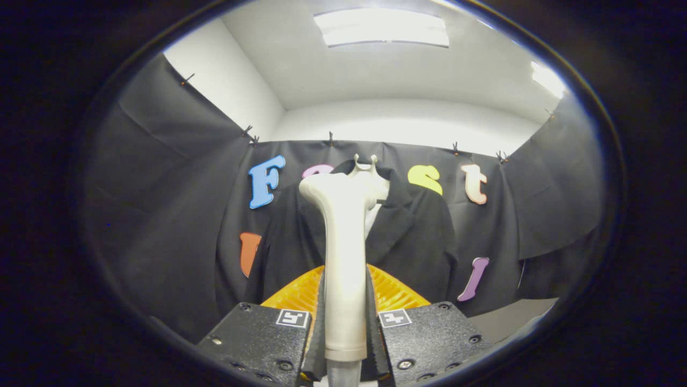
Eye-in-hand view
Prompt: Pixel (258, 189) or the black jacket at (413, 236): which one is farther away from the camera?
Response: pixel (258, 189)

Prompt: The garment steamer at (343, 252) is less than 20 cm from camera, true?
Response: yes

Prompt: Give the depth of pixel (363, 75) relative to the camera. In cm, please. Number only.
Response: 150.0

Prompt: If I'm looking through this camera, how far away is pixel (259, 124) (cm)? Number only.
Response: 168.9

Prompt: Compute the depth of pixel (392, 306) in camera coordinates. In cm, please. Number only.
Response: 7.7

